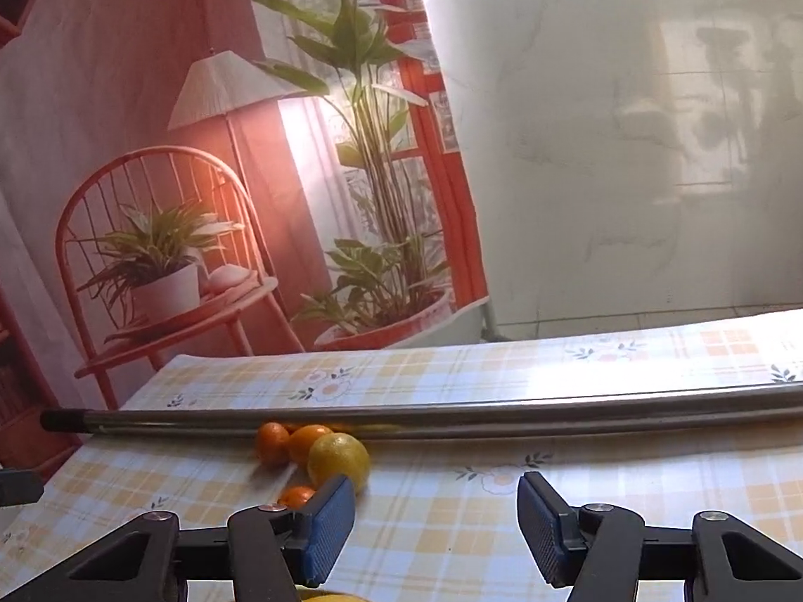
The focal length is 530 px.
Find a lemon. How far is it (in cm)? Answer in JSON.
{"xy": [336, 453], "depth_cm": 36.3}
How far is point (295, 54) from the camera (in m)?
0.898
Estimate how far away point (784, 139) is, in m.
1.086
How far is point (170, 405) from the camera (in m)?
0.573
